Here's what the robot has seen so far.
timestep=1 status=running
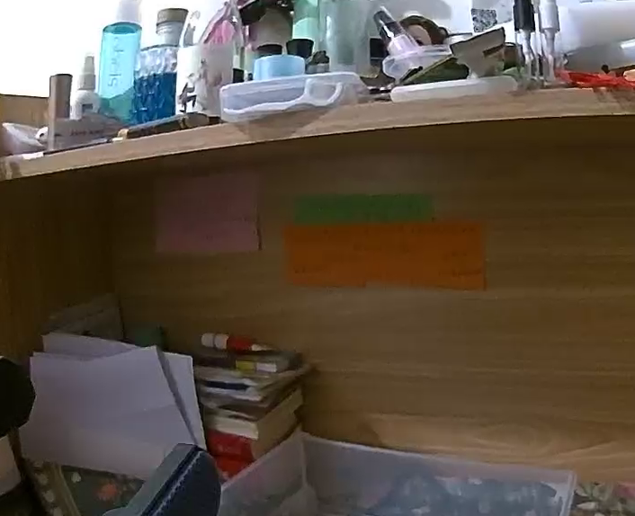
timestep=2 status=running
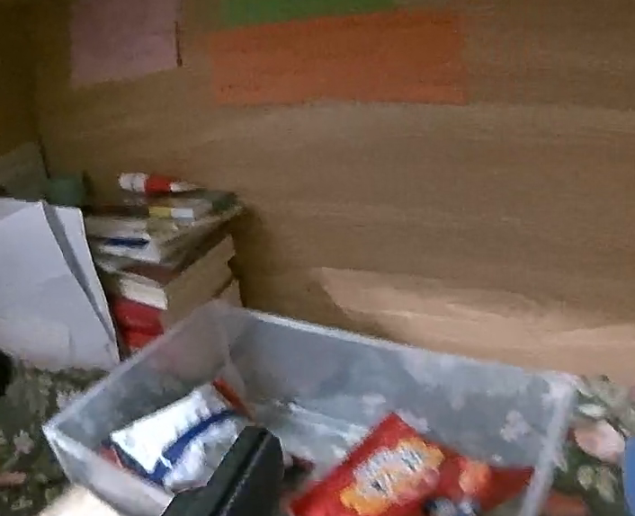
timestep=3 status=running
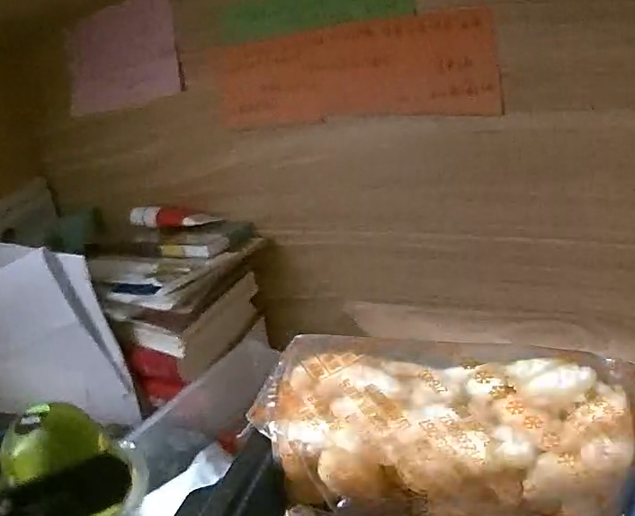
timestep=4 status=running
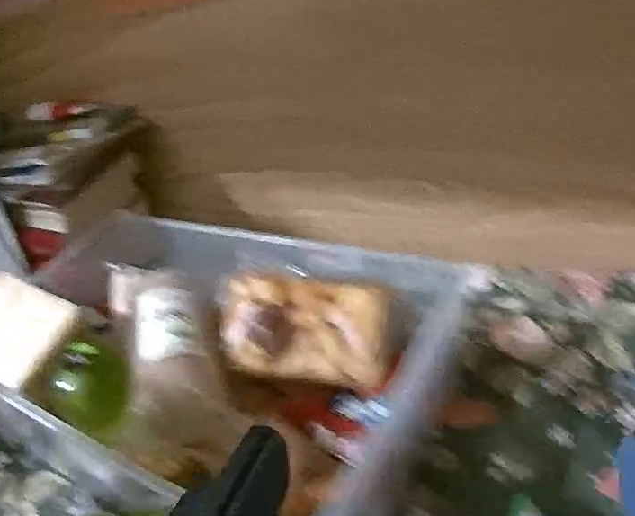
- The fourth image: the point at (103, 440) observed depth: 229 millimeters
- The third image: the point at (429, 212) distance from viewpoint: 349 millimeters
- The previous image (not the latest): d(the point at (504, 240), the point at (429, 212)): 51 millimeters
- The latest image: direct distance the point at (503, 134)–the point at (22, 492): 364 millimeters
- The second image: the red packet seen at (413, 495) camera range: 262 millimeters
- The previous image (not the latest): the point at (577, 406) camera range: 91 millimeters
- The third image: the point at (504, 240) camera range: 331 millimeters
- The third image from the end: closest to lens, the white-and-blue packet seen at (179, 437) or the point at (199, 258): the white-and-blue packet seen at (179, 437)
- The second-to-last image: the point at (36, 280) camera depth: 373 millimeters
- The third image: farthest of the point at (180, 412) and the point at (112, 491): the point at (180, 412)
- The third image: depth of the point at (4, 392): 419 millimeters
